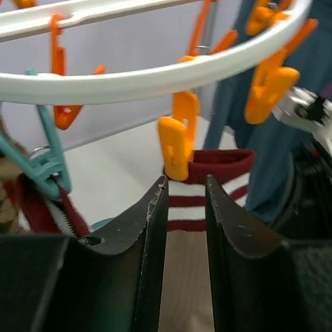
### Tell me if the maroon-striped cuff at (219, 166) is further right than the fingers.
yes

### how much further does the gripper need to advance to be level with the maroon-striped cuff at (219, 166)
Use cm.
3.4

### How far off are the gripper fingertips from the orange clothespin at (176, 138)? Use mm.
27

